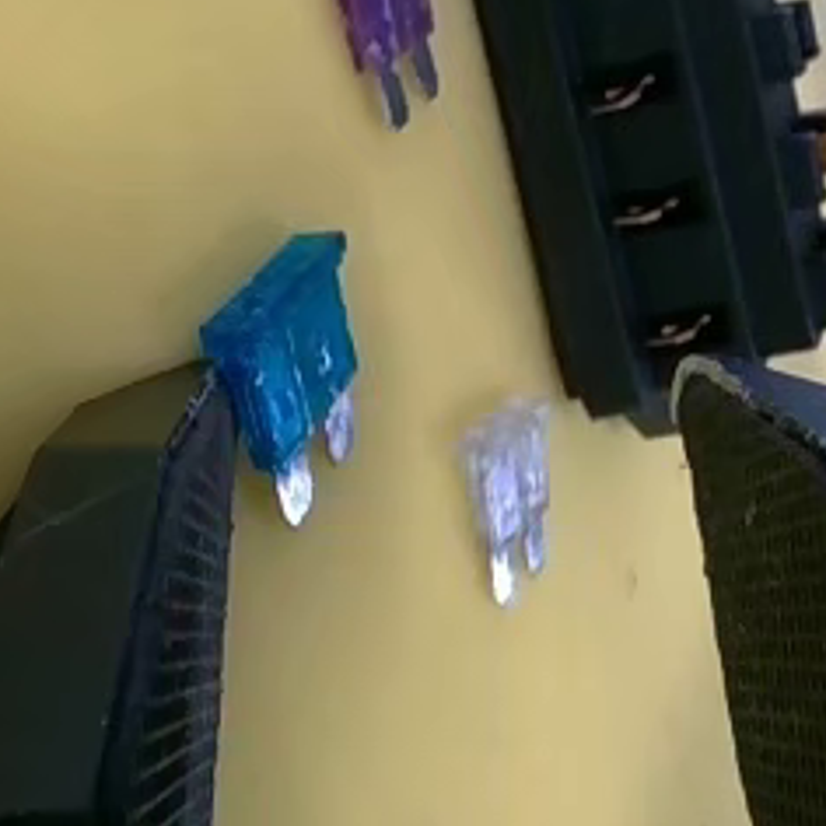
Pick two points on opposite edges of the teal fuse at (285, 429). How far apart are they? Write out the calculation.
Real size ≈ 2.1 cm
Endpoints: (269, 261), (295, 522)
Size in the image = √((295 - 269)² + (522 - 261)²) = 262 px
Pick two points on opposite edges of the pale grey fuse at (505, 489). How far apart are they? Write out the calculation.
Real size ≈ 2.3 cm
Endpoints: (505, 407), (505, 607)
Size in the image = 607 - 407 = 200 px
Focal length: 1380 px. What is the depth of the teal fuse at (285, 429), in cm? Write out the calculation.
Depth = focal length · real size / size in the image = 1380 · 2.1 / 262 = 11.1 cm
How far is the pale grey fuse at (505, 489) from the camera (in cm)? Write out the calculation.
Depth = focal length · real size / size in the image = 1380 · 2.3 / 200 = 15.9 cm
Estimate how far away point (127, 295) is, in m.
0.10
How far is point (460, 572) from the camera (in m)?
0.14
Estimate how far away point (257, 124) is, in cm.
12.2
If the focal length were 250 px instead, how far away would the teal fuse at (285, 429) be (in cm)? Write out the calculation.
Depth = focal length · real size / size in the image = 250 · 2.1 / 262 = 2.0 cm
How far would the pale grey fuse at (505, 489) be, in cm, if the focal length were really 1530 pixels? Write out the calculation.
Depth = focal length · real size / size in the image = 1530 · 2.3 / 200 = 17.6 cm
